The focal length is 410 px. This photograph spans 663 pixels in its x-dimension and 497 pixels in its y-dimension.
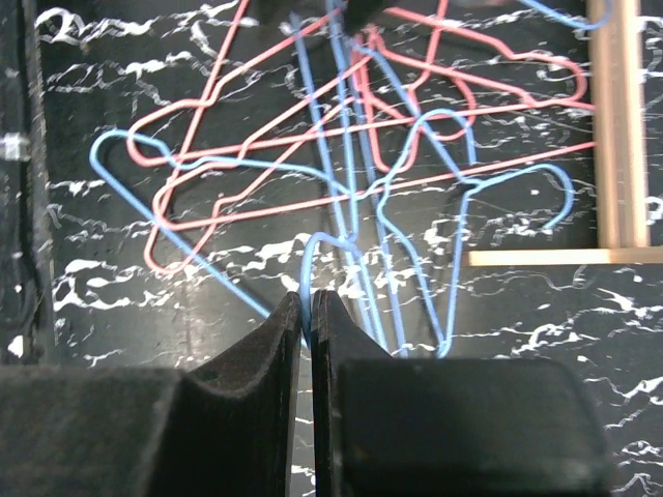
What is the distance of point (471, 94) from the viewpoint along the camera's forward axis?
36.0 cm

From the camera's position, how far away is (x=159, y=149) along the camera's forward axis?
13.13 inches

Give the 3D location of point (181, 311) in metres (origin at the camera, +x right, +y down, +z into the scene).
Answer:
(-0.123, 0.048, 0.332)

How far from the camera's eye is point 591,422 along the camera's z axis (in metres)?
0.03

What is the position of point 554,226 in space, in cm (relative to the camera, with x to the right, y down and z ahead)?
(20.0, -2.3, 36.4)

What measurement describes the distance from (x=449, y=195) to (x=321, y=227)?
11.5cm

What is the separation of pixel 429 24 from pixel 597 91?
16.2cm

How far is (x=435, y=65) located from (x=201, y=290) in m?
0.28

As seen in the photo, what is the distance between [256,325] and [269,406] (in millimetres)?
272

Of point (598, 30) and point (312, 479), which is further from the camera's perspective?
point (598, 30)

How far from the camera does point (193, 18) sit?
339 mm

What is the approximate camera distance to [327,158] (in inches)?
13.62

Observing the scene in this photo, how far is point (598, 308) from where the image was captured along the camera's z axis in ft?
1.20

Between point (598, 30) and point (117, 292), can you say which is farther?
point (598, 30)

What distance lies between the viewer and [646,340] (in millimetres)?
369

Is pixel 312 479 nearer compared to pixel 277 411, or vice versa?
pixel 277 411

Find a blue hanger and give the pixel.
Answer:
[311, 254]

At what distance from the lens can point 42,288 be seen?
0.32m
